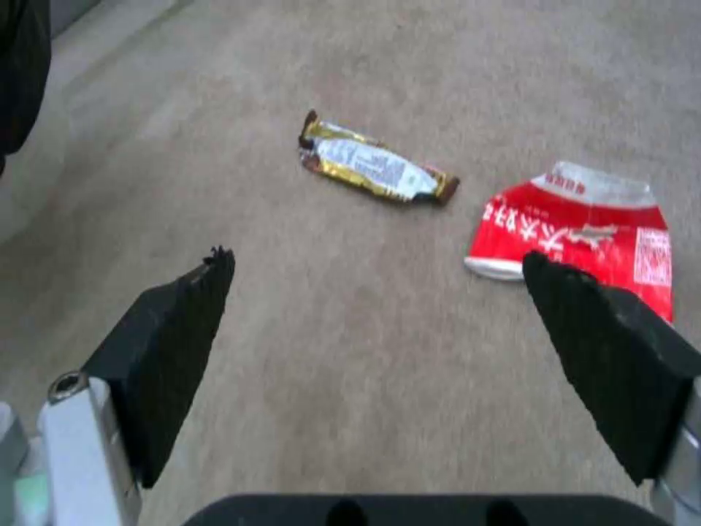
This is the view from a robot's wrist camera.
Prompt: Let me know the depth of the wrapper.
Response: Approx. 40.0 cm

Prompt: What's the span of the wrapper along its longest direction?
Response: Approx. 19.5 cm

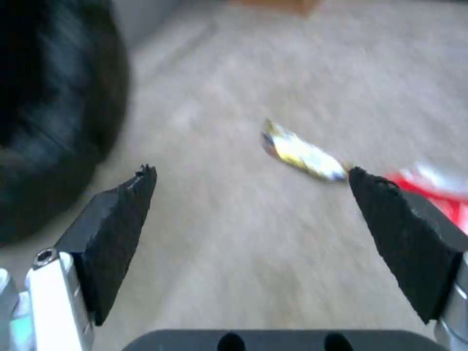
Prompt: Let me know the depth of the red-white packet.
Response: Approx. 37.0 cm

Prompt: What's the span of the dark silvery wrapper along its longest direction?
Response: Approx. 19.6 cm

